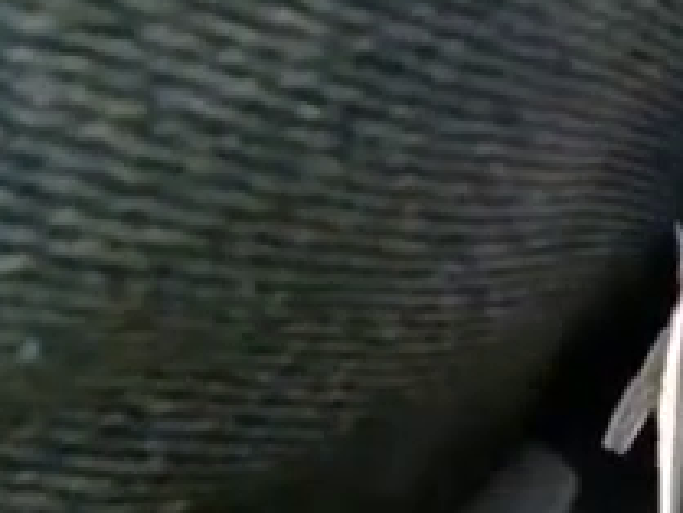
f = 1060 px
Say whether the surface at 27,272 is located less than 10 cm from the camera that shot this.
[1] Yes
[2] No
1

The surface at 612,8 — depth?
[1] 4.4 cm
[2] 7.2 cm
2

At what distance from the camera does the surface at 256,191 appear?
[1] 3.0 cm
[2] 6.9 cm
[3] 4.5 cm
2

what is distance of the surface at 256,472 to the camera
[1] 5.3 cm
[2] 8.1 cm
2

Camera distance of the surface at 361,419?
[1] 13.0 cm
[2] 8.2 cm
2

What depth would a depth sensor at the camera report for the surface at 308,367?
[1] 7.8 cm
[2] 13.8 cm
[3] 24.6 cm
1

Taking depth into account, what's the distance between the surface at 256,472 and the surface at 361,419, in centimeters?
0.8 cm

